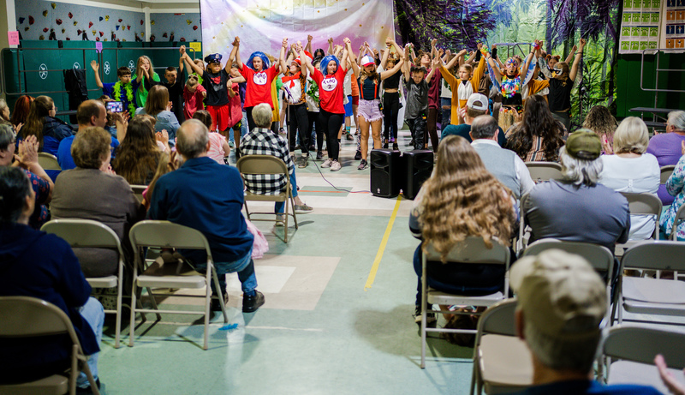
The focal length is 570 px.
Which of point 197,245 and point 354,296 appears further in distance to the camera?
point 354,296

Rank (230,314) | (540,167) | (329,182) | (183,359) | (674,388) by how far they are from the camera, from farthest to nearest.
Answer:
1. (329,182)
2. (540,167)
3. (230,314)
4. (183,359)
5. (674,388)

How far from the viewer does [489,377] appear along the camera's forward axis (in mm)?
2227

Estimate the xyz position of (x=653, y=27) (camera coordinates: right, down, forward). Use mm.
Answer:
(6532, -3558, 11977)

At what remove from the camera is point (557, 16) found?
12500 mm

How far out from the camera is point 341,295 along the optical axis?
4270mm

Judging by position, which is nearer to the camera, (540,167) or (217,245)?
(217,245)

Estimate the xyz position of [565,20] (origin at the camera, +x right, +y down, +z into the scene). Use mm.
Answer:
(4864, -3865, 12445)

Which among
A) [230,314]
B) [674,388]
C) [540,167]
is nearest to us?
[674,388]

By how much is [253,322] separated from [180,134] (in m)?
1.33

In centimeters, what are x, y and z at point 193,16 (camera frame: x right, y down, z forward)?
(-479, -582, 1839)

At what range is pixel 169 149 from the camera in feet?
15.8

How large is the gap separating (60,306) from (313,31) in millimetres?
10072

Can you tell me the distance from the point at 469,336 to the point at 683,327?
4.36 ft

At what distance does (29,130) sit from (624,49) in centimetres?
1147

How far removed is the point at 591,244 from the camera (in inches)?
116

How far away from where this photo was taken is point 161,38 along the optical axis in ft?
60.8

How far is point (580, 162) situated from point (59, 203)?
3.05 m

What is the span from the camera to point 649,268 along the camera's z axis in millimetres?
3014

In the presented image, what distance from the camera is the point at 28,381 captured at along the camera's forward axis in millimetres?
2379

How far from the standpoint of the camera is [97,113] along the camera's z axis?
4.86m

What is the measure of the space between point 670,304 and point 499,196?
1.05m

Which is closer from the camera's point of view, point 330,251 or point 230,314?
point 230,314
